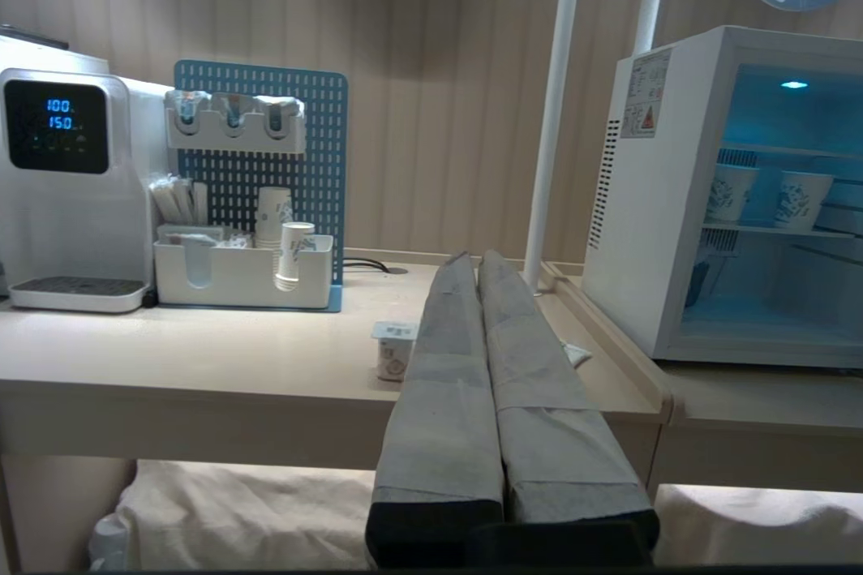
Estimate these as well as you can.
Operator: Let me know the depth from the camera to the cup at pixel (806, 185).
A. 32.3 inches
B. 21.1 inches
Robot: A
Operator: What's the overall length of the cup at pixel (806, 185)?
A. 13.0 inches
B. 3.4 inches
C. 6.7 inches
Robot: B
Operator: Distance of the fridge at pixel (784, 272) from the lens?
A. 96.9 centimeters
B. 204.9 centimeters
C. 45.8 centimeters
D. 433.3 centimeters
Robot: A
